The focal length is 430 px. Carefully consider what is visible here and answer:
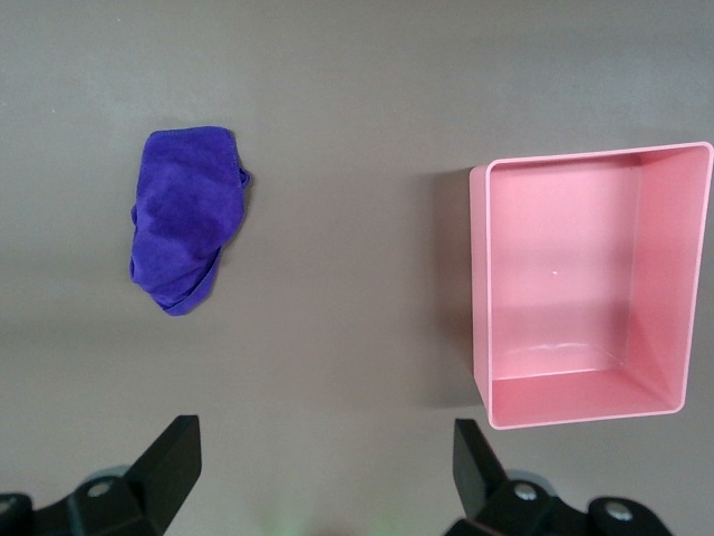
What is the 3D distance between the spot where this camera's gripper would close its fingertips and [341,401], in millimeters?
470

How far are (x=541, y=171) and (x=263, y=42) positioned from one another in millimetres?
373

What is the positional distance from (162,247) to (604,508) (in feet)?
1.684

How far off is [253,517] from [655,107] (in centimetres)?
79.9

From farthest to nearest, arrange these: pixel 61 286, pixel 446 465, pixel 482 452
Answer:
pixel 446 465 > pixel 61 286 > pixel 482 452

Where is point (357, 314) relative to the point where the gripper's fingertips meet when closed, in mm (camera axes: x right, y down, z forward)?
(8, 1, 422)

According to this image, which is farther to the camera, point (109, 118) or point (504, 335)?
point (504, 335)

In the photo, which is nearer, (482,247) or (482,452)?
(482,452)

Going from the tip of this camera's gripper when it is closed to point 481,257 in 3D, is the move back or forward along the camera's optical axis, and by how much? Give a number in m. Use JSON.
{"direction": "forward", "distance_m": 0.351}

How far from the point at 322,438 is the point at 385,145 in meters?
0.420

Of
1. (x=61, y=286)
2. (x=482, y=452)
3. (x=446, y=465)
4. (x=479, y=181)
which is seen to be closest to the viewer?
(x=482, y=452)

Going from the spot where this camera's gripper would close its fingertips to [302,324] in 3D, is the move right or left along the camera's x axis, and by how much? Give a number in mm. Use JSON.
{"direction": "left", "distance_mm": 67}

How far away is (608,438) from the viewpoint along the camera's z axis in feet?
2.105

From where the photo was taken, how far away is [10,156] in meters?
0.527

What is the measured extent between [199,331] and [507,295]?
0.421 metres

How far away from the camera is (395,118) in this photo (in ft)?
1.728

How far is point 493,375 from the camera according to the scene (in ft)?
2.005

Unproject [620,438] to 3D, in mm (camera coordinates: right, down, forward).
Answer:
(392, 253, 642)

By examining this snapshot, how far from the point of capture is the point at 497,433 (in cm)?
63.5

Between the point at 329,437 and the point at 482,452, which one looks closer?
the point at 482,452

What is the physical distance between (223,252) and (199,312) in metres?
0.090

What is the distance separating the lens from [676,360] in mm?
521

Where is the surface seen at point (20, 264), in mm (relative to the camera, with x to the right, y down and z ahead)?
(-443, -7, 559)

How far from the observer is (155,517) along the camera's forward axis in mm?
117

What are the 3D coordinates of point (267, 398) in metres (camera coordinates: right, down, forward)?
(-0.132, 0.182, 0.612)

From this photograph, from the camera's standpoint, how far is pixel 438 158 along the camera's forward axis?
0.539 meters

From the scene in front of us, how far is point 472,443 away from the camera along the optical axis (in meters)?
0.128
